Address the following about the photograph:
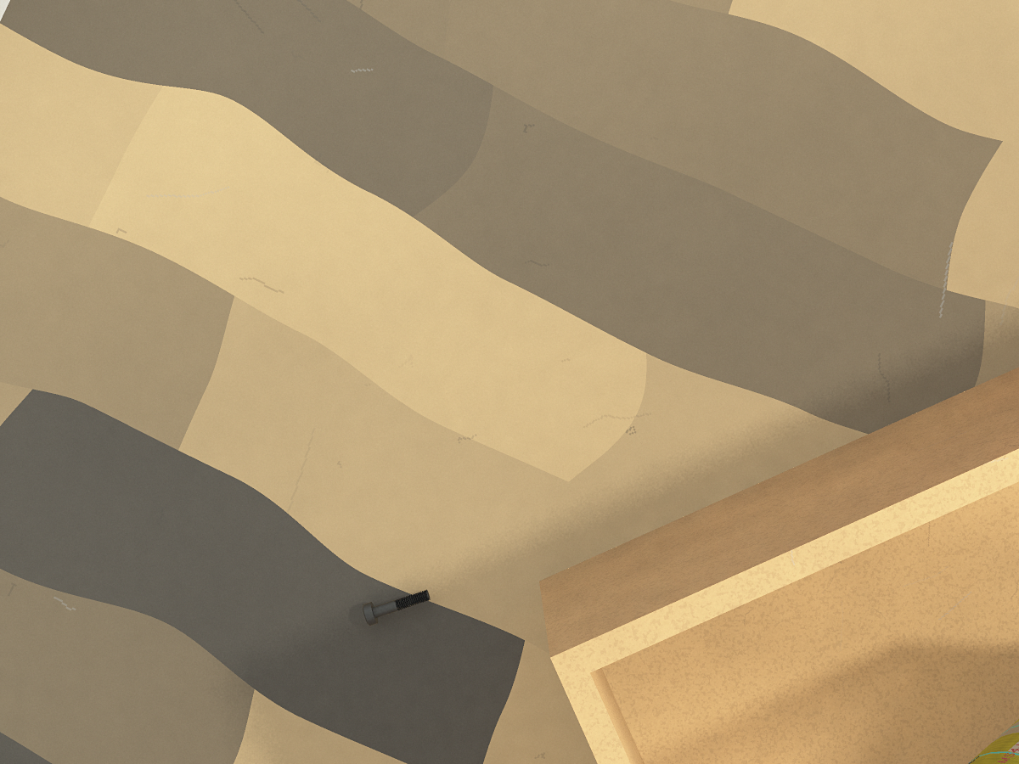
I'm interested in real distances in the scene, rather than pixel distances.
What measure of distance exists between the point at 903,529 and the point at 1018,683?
15.3 centimetres

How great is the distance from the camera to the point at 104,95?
44.0 centimetres

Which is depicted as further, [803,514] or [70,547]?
[70,547]

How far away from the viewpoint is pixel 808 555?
32.0 cm

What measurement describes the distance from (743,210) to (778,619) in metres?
0.14

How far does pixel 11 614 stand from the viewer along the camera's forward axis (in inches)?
17.35

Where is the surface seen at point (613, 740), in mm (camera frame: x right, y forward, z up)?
(26, 320, -88)

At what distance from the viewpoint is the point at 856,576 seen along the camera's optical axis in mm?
437

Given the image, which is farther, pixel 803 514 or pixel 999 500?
pixel 999 500

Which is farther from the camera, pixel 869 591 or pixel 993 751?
pixel 869 591

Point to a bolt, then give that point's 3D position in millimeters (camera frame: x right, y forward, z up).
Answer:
(392, 606), at (-39, 435, -75)

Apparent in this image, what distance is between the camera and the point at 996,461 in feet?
1.05

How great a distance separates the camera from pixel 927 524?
1.435 ft

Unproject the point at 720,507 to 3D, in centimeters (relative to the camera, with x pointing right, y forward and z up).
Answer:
(6.9, 42.7, -4.1)

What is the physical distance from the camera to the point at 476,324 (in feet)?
1.44

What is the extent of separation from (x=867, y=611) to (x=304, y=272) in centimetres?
22.2

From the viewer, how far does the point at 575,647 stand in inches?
12.61

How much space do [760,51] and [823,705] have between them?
0.728ft
